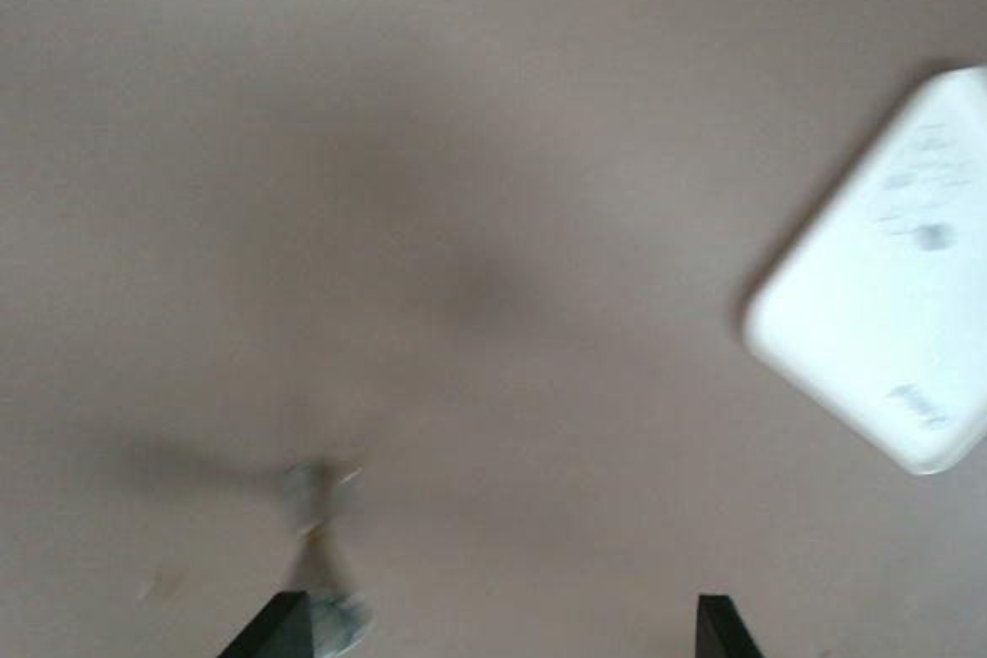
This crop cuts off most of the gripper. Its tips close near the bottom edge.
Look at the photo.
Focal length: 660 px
Prompt: side-to-side offset of the small metal jigger at 316,512 from fingertips
Response: 0.139 m to the left.

Prompt: What depth would a depth sensor at the camera report for the small metal jigger at 316,512?
Response: 0.426 m.

